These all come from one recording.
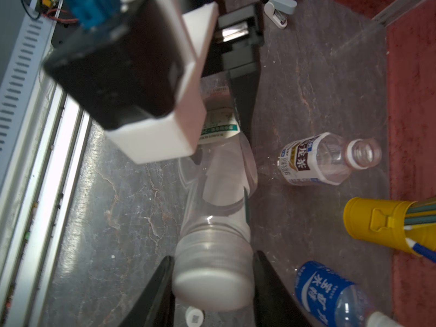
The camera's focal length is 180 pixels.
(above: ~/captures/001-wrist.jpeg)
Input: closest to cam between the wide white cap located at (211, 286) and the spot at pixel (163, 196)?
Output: The wide white cap located at (211, 286).
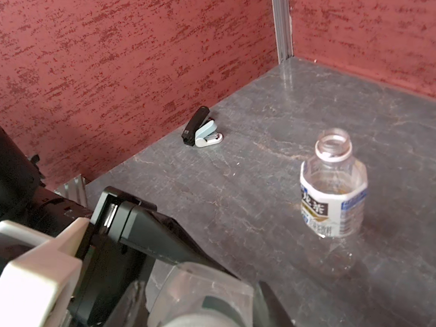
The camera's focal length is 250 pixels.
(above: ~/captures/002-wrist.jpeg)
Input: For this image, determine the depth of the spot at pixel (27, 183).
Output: 18.1 cm.
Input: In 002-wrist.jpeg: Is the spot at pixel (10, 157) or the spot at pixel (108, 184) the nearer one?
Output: The spot at pixel (10, 157).
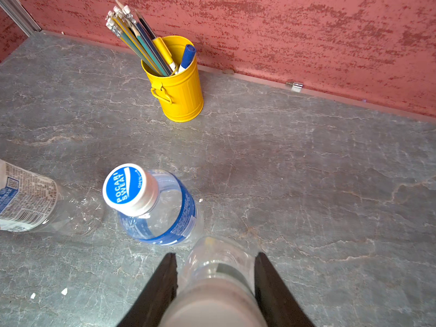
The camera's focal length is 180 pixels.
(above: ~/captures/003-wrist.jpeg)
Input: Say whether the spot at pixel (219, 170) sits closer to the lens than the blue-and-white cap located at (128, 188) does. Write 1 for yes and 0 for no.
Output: 0
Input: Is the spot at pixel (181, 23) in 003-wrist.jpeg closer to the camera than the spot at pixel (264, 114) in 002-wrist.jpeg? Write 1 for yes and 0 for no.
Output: 1
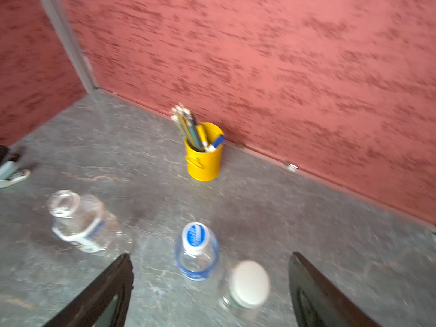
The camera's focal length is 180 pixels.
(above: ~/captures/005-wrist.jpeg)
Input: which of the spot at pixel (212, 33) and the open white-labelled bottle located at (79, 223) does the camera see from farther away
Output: The spot at pixel (212, 33).
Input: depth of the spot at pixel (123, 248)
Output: 38.8 cm.
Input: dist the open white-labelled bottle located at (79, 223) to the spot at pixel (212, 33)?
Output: 42.2 cm.
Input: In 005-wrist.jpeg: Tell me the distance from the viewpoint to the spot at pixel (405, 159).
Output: 42.7 cm.
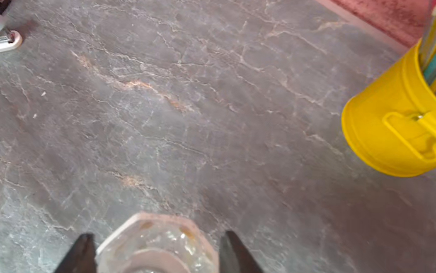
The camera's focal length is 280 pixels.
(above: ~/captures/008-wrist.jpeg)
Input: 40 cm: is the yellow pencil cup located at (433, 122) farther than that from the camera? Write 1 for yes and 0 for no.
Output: 0
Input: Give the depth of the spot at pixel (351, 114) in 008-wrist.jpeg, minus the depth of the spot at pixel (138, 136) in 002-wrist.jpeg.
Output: -38.2 cm.
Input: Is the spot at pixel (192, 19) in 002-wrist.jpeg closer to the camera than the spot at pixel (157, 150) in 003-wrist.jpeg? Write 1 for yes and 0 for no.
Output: 0
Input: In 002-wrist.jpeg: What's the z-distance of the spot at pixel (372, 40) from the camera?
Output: 60.3 cm.
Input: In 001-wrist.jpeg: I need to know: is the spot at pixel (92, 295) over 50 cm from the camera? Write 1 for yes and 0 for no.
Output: 0
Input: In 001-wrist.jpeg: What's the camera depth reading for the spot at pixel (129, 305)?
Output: 30.0 cm.
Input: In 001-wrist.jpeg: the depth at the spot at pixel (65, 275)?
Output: 27.8 cm.
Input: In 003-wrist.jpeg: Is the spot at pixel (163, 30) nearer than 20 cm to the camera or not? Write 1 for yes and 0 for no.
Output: 0
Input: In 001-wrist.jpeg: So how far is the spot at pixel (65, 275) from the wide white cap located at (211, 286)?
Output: 32.6 cm.
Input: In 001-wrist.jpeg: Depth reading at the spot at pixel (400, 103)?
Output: 53.3 cm.
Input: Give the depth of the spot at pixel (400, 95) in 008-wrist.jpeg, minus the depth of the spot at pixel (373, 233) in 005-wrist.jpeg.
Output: -18.8 cm.
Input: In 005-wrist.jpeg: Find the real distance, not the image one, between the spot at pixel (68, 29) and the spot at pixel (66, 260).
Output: 65.7 cm.
